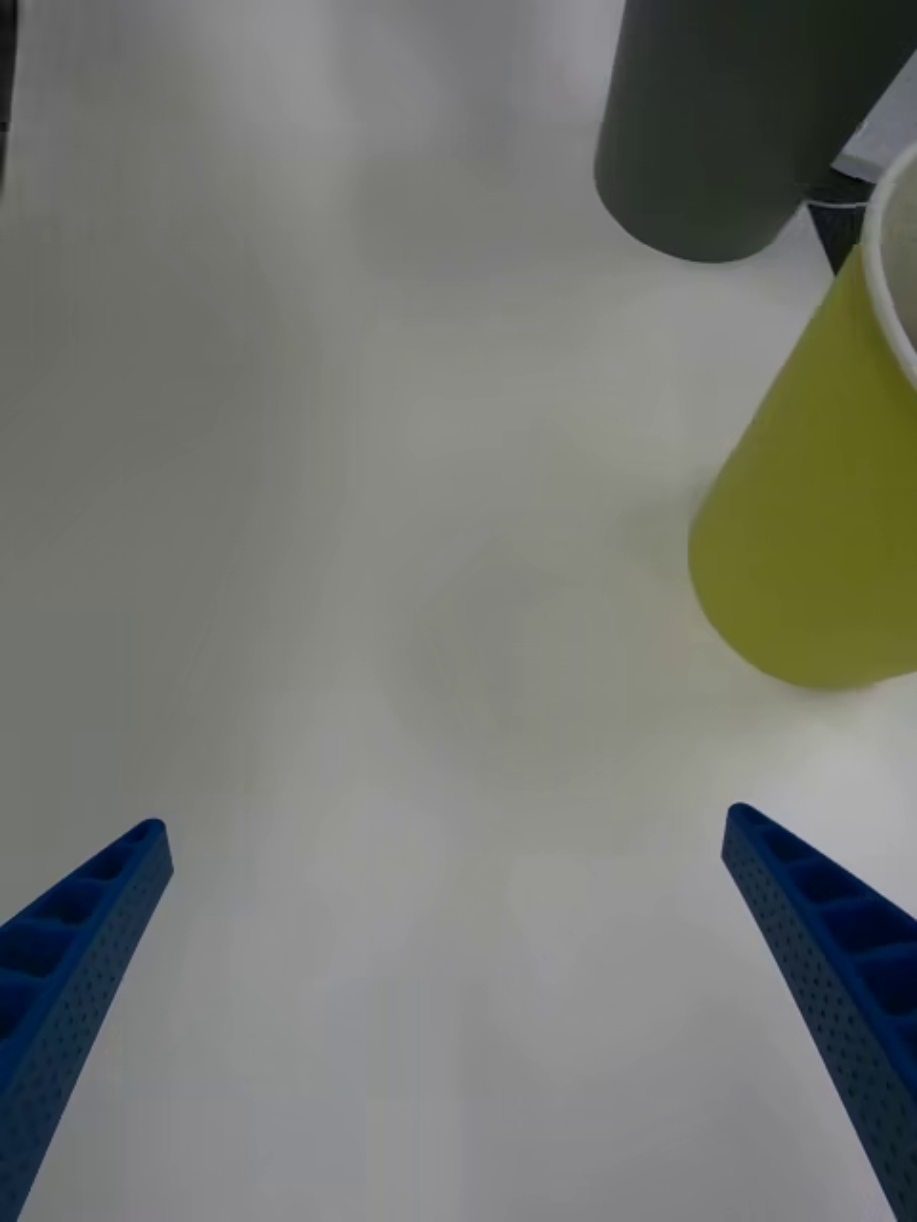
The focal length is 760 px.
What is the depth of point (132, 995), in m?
0.345
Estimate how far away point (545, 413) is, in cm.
49.7
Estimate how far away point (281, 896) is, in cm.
37.0
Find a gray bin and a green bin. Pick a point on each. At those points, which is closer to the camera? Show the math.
Gray bin: at (736, 126), depth ≈ 45.7 cm
Green bin: at (814, 518), depth ≈ 33.1 cm
Depths: 33.1 < 45.7
Closer to the camera: green bin
